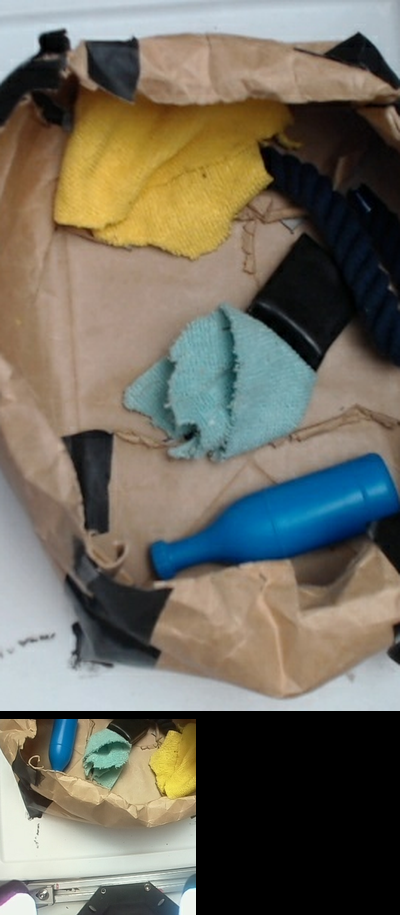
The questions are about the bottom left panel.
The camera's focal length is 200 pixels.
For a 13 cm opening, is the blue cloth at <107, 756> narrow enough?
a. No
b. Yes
b
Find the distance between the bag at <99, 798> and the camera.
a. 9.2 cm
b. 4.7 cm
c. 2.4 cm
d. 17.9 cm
d
